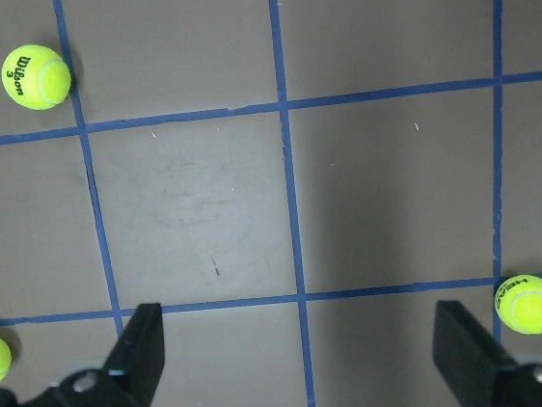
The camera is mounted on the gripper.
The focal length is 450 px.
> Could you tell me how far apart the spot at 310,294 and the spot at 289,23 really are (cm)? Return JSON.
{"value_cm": 31.9}
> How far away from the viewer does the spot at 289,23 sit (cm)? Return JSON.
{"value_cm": 49.2}
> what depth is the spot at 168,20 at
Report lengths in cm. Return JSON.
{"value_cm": 49.4}
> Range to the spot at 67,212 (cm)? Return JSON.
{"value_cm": 54.7}
